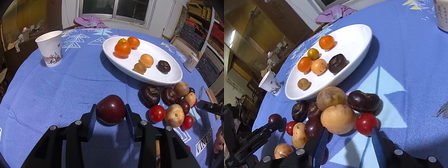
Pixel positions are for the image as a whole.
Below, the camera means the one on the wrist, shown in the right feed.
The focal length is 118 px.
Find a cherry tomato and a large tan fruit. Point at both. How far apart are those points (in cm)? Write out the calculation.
Cherry tomato: at (366, 124), depth ≈ 13.0 cm
Large tan fruit: at (339, 119), depth ≈ 13.7 cm
Gap across the image ≈ 3.1 cm
Depth gap = 13.7 − 13.0 = 0.7 cm
Distance = √(gap across the image² + depth gap²) = √(3.1² + 0.7²) = 3.2 cm
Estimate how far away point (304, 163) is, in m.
0.070
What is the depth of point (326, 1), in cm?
108.4
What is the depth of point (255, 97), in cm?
171.2
